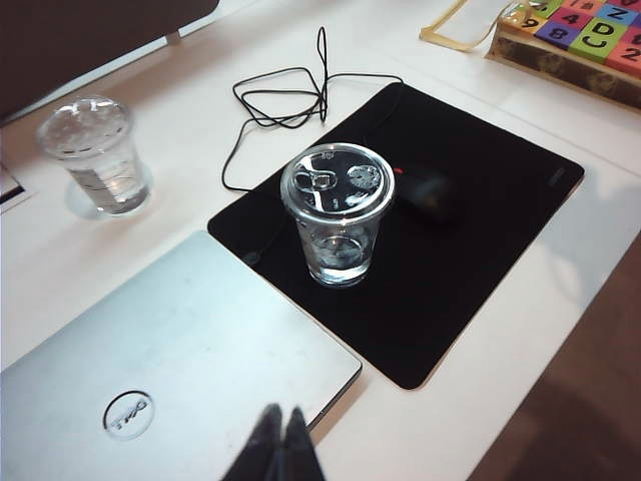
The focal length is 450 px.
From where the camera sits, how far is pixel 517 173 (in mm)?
551

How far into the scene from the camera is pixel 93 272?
48.1cm

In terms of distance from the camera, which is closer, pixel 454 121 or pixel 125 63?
pixel 454 121

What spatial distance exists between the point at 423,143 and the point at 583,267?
23.7cm

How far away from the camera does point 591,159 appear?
0.566 m

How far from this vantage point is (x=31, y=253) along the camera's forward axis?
497mm

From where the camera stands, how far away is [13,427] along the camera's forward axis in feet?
1.199

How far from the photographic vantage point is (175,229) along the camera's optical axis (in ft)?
1.684

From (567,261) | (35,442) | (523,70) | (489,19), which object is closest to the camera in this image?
(35,442)

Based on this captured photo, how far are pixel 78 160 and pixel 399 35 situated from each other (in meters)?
0.536

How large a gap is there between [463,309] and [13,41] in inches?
24.68

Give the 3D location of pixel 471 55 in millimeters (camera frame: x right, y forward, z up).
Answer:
(220, 708, 288)

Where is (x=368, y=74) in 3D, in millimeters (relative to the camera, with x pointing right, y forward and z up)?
(59, 683, 251)

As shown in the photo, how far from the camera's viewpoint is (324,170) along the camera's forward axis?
38.3 centimetres

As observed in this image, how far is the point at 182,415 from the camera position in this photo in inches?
14.58

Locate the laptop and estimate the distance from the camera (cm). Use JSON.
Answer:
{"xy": [151, 372], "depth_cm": 39.2}

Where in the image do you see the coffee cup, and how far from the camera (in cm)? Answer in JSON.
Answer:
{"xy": [339, 214], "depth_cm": 35.9}

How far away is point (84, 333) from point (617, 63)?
0.710m

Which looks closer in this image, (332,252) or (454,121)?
(332,252)
